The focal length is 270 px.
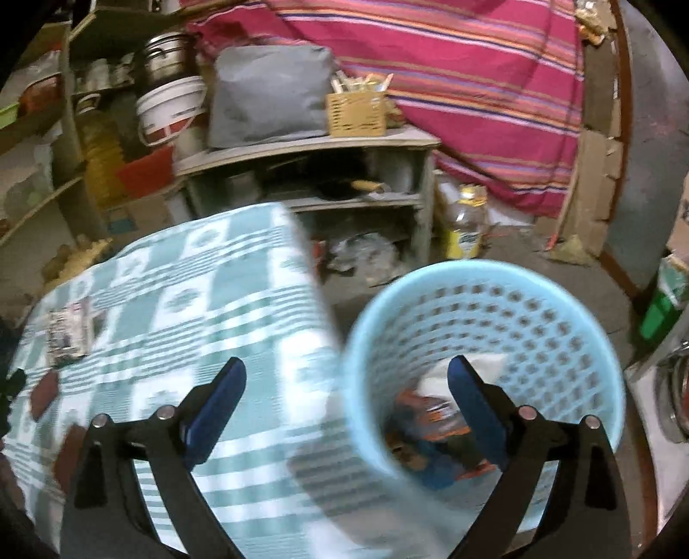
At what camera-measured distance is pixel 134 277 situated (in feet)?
1.11

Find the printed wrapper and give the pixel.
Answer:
(69, 331)

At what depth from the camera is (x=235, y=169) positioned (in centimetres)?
79.5

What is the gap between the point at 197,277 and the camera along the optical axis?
31.6 cm

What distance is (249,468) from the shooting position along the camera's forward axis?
137mm

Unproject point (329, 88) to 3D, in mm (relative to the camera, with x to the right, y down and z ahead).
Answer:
(-47, -556, 610)

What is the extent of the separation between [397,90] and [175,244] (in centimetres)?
90.6

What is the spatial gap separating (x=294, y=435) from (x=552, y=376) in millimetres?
275

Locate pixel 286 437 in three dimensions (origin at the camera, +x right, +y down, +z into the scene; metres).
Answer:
(-0.040, 0.105, 0.153)

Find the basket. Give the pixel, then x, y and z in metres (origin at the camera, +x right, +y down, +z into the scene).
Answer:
(560, 301), at (0.224, 0.020, 0.208)

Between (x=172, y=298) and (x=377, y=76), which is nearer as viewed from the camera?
(x=172, y=298)

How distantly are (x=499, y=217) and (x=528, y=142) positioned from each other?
0.47 m

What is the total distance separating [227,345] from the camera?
0.734ft

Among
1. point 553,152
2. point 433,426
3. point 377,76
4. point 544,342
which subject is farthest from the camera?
point 553,152

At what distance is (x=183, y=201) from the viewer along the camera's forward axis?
69.0 cm

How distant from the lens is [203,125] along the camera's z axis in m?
0.79

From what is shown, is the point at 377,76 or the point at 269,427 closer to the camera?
the point at 269,427

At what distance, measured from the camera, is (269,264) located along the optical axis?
311mm

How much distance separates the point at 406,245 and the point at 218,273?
804 millimetres
